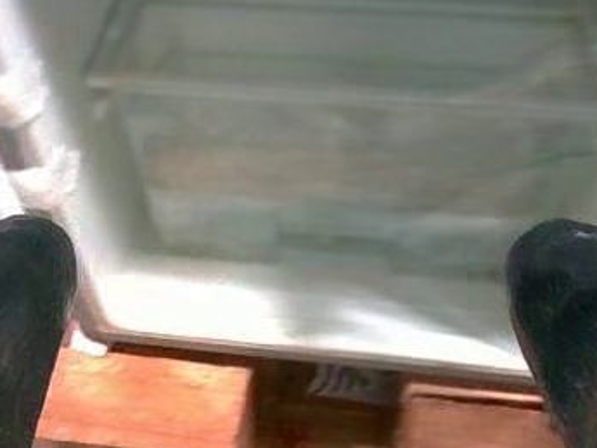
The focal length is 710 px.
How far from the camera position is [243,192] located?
1.958 feet

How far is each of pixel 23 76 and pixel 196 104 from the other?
0.141m

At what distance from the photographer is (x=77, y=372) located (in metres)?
0.654

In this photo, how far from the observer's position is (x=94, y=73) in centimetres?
49.2

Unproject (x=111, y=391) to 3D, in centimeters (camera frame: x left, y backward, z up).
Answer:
(17.5, -64.5, -15.8)

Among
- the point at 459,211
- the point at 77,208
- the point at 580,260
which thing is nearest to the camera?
the point at 580,260

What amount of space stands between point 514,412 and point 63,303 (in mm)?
611

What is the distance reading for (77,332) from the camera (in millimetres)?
664

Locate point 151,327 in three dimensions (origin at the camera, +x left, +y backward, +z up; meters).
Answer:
(0.135, -0.633, -0.095)

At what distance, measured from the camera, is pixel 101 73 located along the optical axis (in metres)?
0.496

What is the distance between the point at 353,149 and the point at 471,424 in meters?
0.276

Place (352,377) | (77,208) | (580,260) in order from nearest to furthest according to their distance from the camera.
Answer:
(580,260), (77,208), (352,377)

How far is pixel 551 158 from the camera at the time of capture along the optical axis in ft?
1.725

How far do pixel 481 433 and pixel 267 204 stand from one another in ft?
0.907

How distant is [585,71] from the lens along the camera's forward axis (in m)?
0.516

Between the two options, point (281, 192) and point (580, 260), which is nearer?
point (580, 260)

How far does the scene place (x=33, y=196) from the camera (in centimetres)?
46.7

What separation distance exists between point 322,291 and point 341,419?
0.240 metres

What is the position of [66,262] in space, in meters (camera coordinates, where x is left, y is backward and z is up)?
(0.032, -0.094, -0.005)

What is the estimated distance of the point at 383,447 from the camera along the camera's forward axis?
2.634ft

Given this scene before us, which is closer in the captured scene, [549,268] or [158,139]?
[549,268]

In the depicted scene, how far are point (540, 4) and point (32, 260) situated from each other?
1.884 ft
